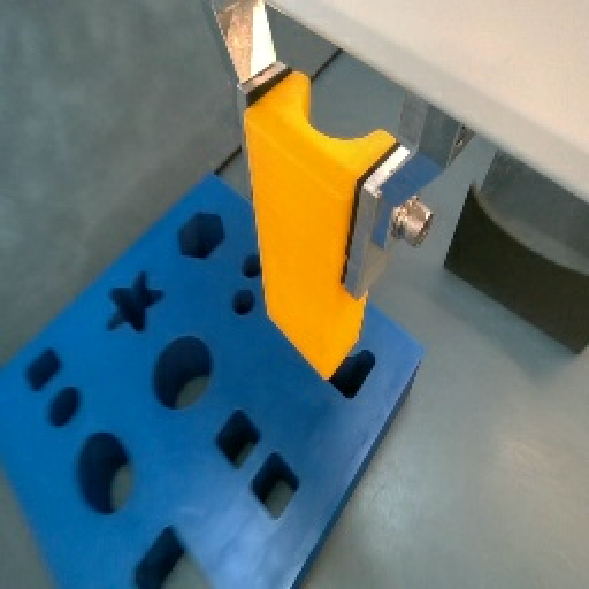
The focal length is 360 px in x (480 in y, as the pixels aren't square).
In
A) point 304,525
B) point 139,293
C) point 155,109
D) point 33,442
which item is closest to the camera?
point 304,525

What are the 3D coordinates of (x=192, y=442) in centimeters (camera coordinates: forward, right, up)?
(23.2, -6.1, -7.1)

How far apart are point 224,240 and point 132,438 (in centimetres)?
15.3

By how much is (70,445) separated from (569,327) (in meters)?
0.377

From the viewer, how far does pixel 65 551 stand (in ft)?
0.681

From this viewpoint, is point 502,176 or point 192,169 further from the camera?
point 192,169

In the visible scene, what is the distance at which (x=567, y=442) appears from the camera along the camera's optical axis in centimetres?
26.3

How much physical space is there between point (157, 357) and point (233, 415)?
0.067m

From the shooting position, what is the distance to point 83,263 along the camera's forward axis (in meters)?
0.343

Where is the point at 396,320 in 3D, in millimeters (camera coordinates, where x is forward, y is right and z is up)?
(318, 97, -16)

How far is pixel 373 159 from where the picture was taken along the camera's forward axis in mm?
115

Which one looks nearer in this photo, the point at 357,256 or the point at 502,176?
the point at 357,256

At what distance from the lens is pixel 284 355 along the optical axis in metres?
0.255

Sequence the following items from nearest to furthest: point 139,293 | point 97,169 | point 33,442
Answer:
point 33,442, point 139,293, point 97,169

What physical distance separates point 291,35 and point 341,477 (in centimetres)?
42.0

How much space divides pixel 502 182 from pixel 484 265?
0.091 metres

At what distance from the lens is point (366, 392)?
0.239m

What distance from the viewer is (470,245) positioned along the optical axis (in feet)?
1.011

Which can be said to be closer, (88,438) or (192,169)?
(88,438)

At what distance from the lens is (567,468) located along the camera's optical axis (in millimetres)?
255

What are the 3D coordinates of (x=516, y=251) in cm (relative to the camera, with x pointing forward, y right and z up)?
(28.3, 18.1, 2.7)

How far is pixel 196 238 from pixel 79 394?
0.141 meters

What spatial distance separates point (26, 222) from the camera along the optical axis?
12.34 inches
